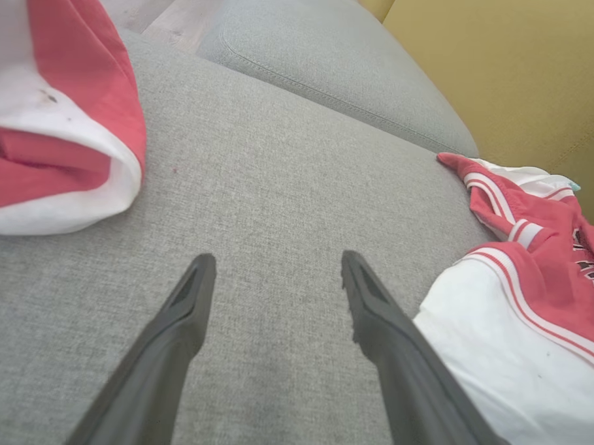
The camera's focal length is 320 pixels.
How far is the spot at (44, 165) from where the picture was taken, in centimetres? Close to 11.3 centimeters.
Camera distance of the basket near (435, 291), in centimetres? No basket in view, so I can't say.
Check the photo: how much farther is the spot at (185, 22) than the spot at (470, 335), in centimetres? Around 120.7 centimeters, I think.
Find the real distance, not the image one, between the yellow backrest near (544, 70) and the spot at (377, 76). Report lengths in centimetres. About 33.0 centimeters apart.
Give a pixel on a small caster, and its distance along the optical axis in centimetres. I can't see the small caster here.
